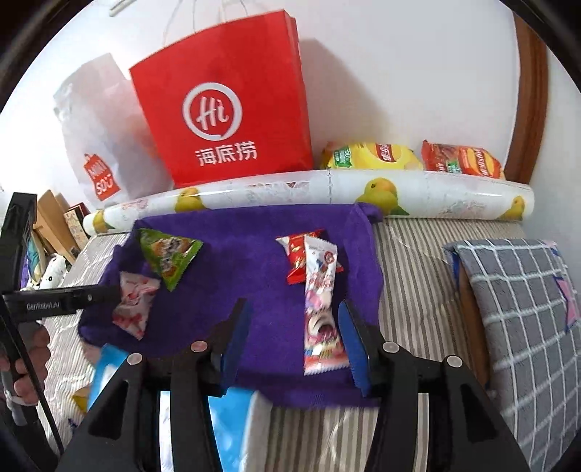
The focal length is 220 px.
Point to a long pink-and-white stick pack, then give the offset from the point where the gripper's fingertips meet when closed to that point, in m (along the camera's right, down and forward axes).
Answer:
[321,309], offset (0.021, 0.014, 0.049)

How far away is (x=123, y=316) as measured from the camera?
0.20 meters

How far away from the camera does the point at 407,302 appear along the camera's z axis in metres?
0.20

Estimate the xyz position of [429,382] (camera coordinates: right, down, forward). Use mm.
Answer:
(48, 48, 58)

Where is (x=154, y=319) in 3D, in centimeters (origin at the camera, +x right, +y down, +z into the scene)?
(-16.3, 8.3, 21.2)

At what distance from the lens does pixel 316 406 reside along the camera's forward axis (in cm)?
12.1

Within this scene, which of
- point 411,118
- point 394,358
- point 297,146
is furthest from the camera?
point 411,118

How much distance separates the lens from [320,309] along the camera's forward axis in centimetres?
17.9

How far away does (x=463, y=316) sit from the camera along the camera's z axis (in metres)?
0.17

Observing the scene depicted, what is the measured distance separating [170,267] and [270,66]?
0.26 m

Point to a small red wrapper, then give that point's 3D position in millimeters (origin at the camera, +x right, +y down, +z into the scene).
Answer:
[299, 260], at (5, 13, 226)

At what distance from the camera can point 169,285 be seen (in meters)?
0.24

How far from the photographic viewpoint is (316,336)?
17.0 cm

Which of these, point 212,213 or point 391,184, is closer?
point 391,184

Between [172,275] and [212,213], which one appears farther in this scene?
[212,213]

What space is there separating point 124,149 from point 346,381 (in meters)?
0.43

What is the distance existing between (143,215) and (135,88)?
20.4 cm

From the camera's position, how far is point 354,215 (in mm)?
238

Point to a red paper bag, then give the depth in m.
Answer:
(224, 105), 0.228 m

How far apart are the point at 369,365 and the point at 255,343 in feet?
0.47
